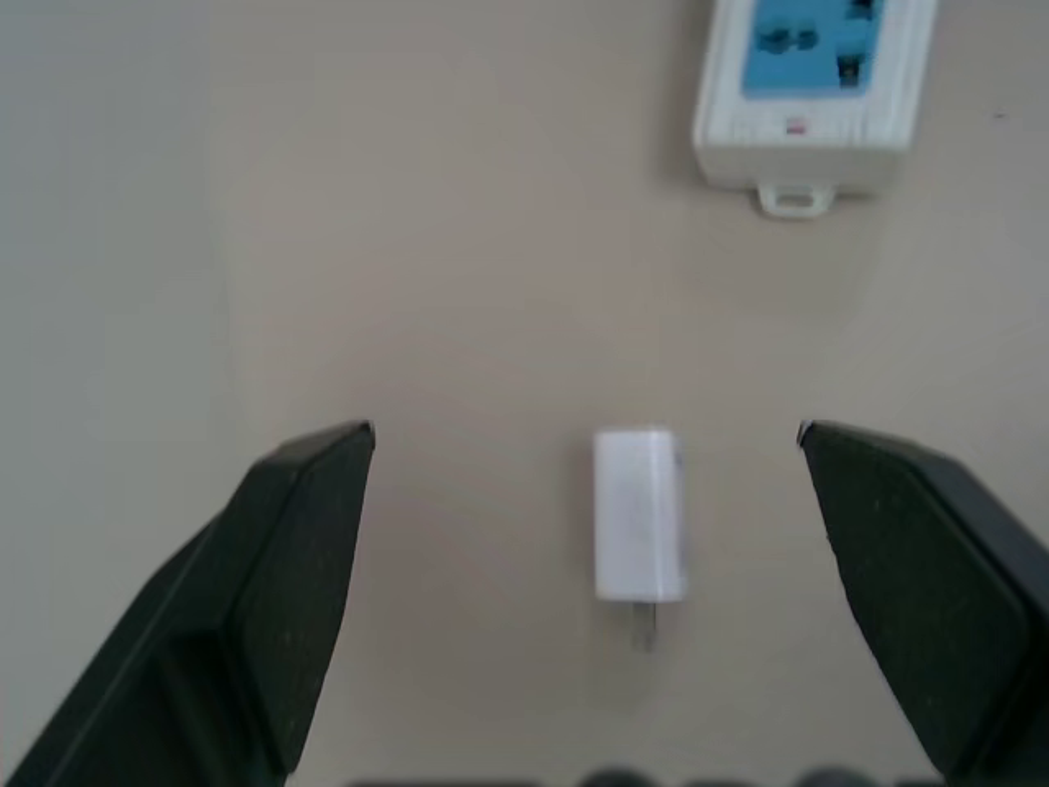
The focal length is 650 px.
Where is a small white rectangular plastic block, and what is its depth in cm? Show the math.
Location: (640, 533)
Edges: (635, 432), (642, 602)
Span in the image = √((642 − 635)² + (602 − 432)²) = 170 px
Physical span ≈ 4.4 cm
Depth = focal length × physical span ÷ span in the image = 650 × 4.4 ÷ 170 = 16.8 cm
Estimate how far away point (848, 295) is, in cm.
18.7
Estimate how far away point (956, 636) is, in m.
0.066
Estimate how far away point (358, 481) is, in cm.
9.7
